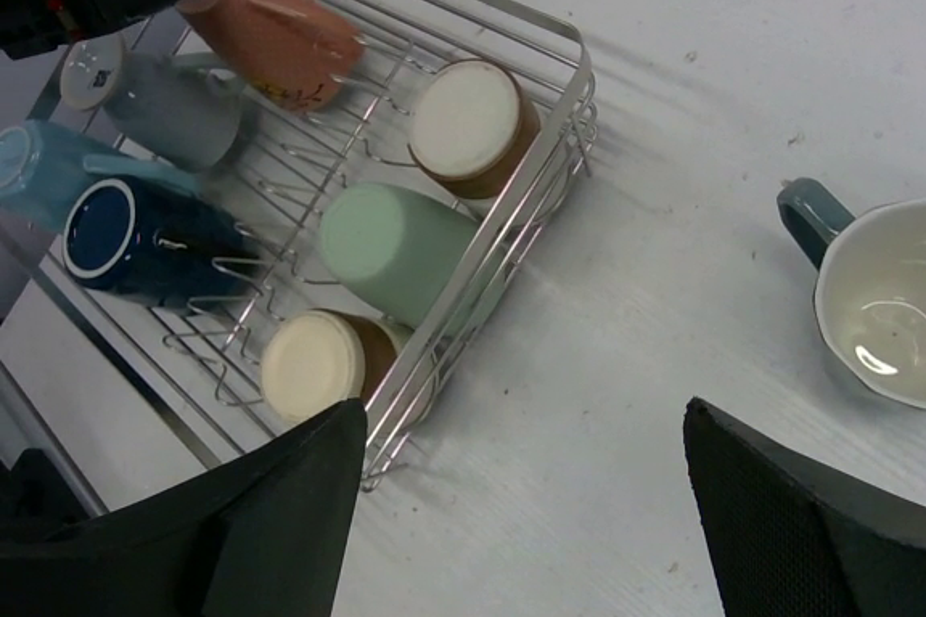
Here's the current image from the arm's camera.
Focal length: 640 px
Verify: width of the pale green handleless tumbler @ x=394, y=245 > 4 centimetres?
[A] Yes
[B] No
[A] Yes
From the camera's point of view, is the pale green handleless tumbler @ x=394, y=245 or the light blue mug @ x=172, y=108 farther away?
[A] the pale green handleless tumbler
[B] the light blue mug
[B] the light blue mug
